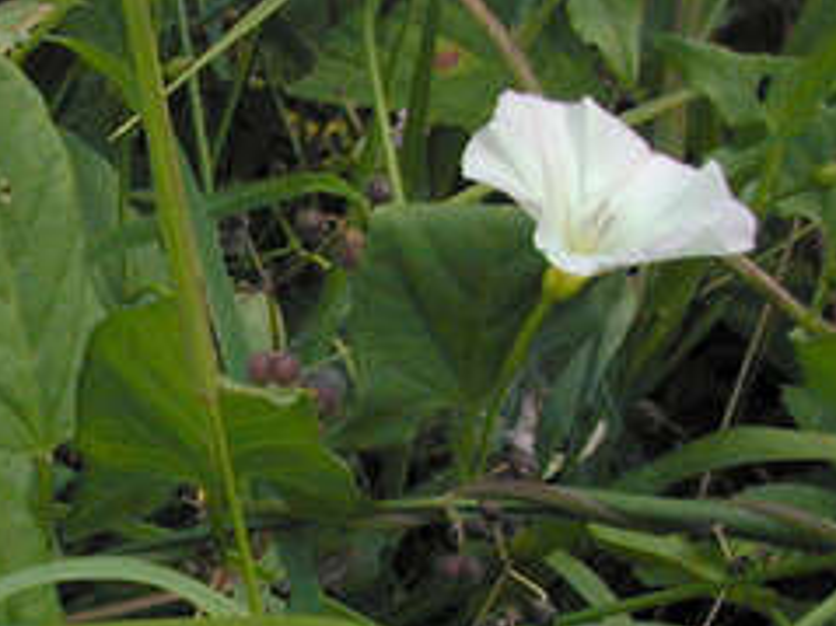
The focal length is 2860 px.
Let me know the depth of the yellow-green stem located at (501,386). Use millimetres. 265 mm.
